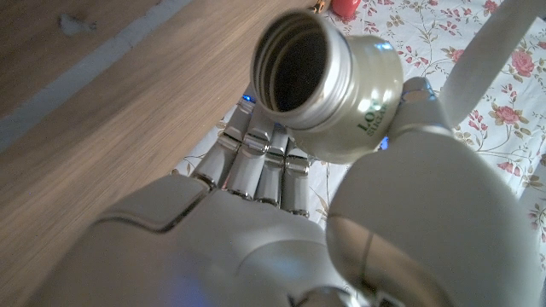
What is the direct line distance between point (x=166, y=140) and point (x=55, y=222)? Report lengths in inches. Number only. Answer: 6.5
Along the optical axis, what's the offset from point (x=158, y=39) to point (x=54, y=228)? Report lengths in inches. Number only. Answer: 1.7
Work out whether point (x=250, y=19) or point (x=318, y=199) is the more distant one. Answer: point (x=318, y=199)
What's the distance to point (x=99, y=13) from the camera position? Report lengths in inches. Number only. Answer: 5.9
Would point (x=166, y=140) be farther from the viewpoint than point (x=55, y=222)? Yes or no? Answer: Yes
